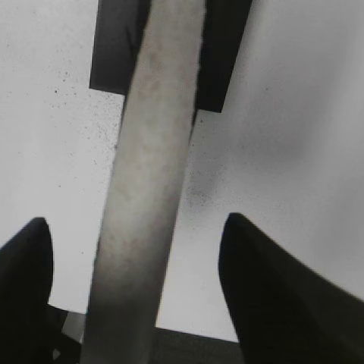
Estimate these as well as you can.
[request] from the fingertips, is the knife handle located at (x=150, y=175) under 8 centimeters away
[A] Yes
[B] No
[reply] [A] Yes
